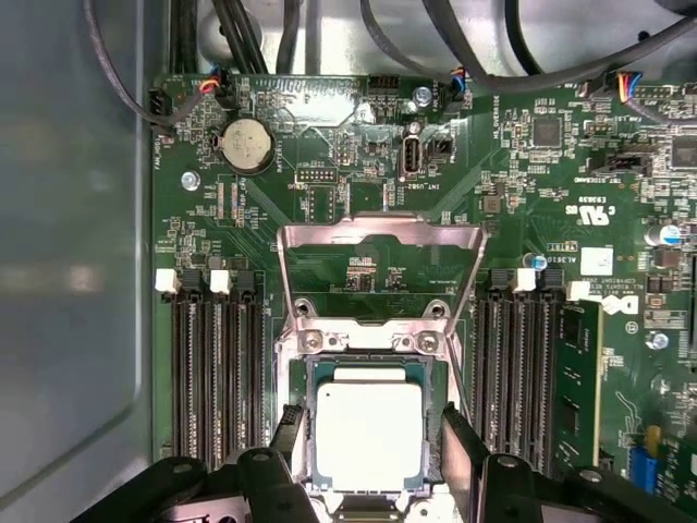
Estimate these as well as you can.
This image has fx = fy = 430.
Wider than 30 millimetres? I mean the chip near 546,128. No.
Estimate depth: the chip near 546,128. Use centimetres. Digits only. 17.6
